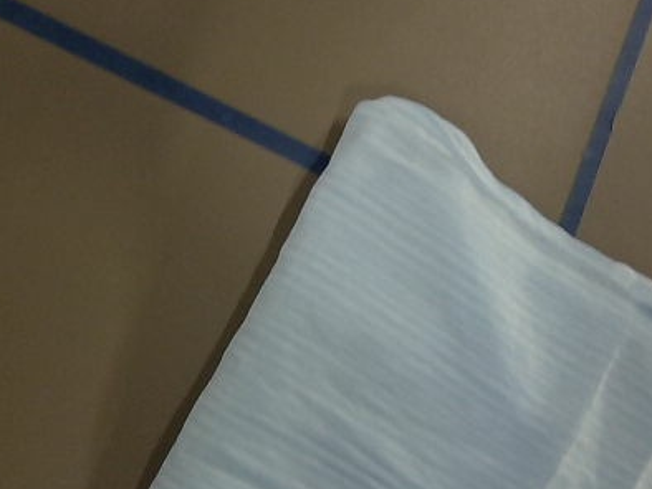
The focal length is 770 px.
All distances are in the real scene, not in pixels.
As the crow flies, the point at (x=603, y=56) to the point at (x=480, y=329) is 14.9 centimetres.
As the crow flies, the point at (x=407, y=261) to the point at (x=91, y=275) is 13.6 centimetres.
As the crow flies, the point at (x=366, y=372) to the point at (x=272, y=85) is 13.3 centimetres.
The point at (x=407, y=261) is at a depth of 34.4 centimetres.
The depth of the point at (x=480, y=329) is 34.9 centimetres.
